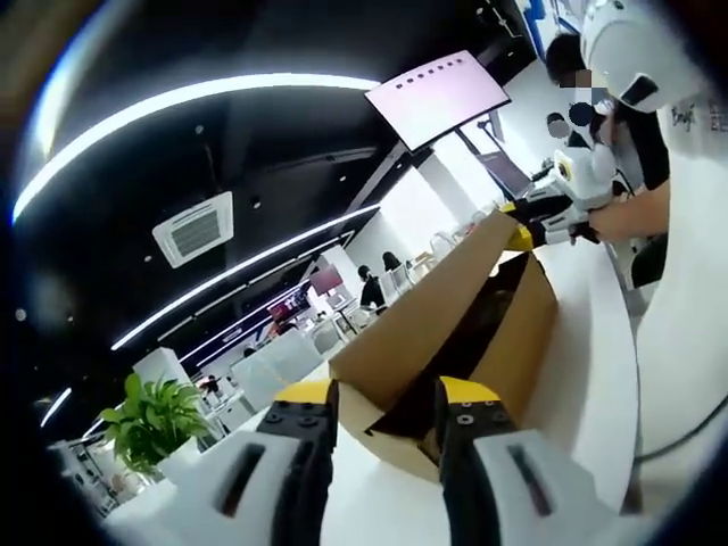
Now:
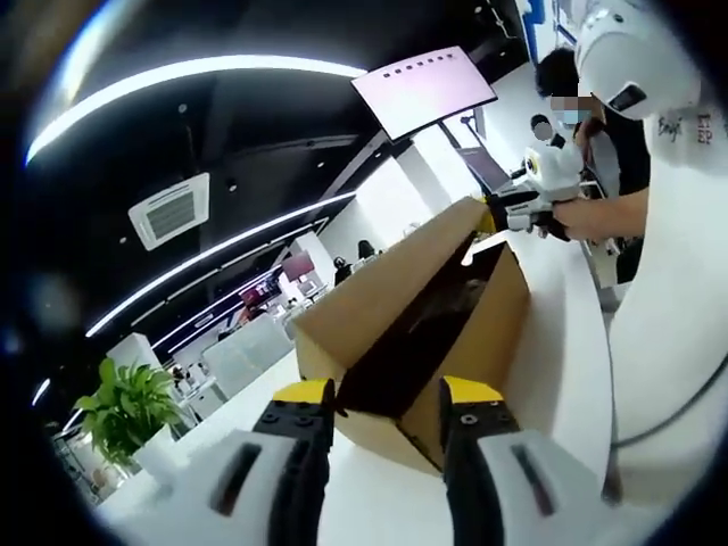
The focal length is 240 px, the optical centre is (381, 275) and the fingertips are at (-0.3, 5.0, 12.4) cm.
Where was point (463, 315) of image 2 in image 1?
[491, 328]
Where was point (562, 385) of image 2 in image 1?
[587, 396]
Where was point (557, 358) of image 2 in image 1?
[584, 369]
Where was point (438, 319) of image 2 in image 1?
[465, 332]
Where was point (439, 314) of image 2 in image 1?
[467, 328]
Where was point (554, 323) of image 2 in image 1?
[581, 332]
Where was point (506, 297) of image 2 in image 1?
[533, 307]
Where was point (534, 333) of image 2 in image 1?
[561, 344]
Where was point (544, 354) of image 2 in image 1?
[570, 365]
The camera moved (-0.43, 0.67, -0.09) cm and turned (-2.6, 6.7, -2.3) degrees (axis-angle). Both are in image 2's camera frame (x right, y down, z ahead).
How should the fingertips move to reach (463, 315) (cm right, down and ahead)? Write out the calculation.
In image 1: (491, 328)
Lens distortion: small
Corrected for the turn = (491, 328) rotated by (2.6, -6.7, 2.3) degrees = (456, 318)
Parallax in x = 456 - 463 = -7 px, too small to triangulate
Depth by eye ~ 29.0 cm
Right of the camera ~ 10.4 cm
Down from the camera ~ 5.0 cm
From the fingertips = (right, down, depth) - fingertips = (10.4, 5.0, 29.0) - (-0.3, 5.0, 12.4) = (10.7, 0.0, 16.6) cm
Between the fingers? no
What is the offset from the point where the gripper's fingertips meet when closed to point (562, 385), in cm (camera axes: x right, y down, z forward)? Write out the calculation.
In image 1: (587, 396)
Lens distortion: too large to triangulate
Depth by eye ~ 15.0 cm
Right of the camera ~ 15.9 cm
Down from the camera ~ 9.6 cm
From the fingertips = (right, down, depth) - fingertips = (15.9, 9.6, 15.0) - (-0.3, 5.0, 12.4) = (16.2, 4.6, 2.6) cm
Between the fingers? no
